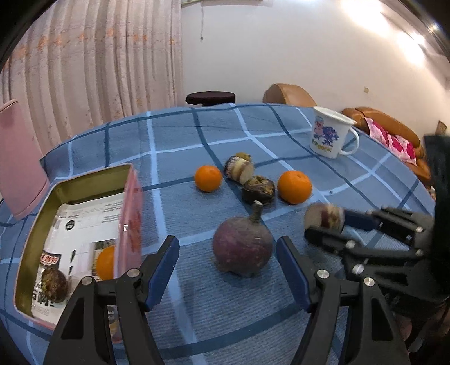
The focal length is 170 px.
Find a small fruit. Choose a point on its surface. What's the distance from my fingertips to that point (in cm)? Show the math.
Where the fingertips would meet: pixel (226, 238), depth ≈ 13.1 cm
Small fruit: pixel (294, 184), depth ≈ 20.2 cm
Forward = object depth − fingertip depth = 20.2 − 13.1 = 7.1 cm
Right of the fingertips ≈ 8.4 cm
Down from the fingertips ≈ -4.6 cm
Total distance = √(forward² + right² + down²) = √(7.1² + 8.4² + (-4.6)²) = 11.9 cm
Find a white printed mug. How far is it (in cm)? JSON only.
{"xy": [332, 126], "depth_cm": 28.5}
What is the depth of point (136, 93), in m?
1.272
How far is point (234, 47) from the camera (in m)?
1.759
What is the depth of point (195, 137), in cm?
34.8
